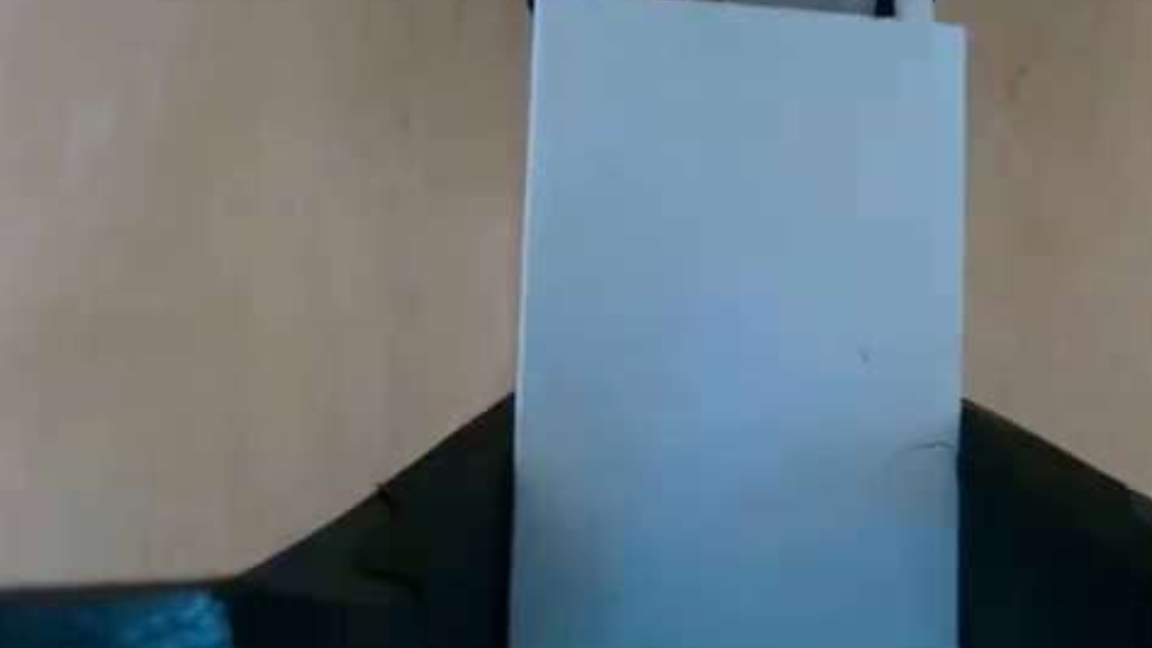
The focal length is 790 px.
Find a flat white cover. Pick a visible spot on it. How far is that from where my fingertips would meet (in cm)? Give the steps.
Where the fingertips would meet: pixel (734, 443), depth ≈ 10.9 cm
Flat white cover: pixel (741, 305), depth ≈ 8.6 cm
Forward = object depth - fingertip depth = 8.6 - 10.9 = -2.3 cm
Right of the fingertips ≈ -0.2 cm
Down from the fingertips ≈ -1.9 cm
Straight-line distance = sqrt(forward^2 + right^2 + down^2) = sqrt((-2.3)^2 + (-0.2)^2 + (-1.9)^2) = 3.0 cm
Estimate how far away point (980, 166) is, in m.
0.147
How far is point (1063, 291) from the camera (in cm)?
14.4
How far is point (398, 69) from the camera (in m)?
0.144
